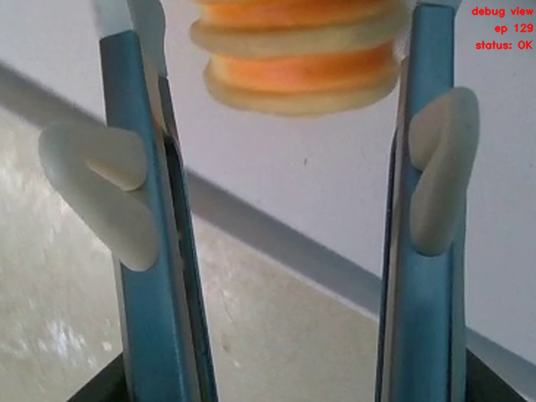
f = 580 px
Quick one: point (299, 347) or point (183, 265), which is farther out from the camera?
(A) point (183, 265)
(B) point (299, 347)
B
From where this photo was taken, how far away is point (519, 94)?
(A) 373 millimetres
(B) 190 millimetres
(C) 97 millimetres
B
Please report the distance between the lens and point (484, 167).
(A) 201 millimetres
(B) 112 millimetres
A
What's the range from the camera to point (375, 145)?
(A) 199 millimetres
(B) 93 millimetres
A
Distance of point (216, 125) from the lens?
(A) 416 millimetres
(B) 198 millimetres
B
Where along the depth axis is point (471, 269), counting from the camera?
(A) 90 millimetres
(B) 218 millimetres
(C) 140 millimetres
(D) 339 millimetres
B
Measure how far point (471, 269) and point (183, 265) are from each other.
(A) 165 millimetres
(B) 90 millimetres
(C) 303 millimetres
A
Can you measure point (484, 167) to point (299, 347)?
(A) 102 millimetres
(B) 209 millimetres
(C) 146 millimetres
A
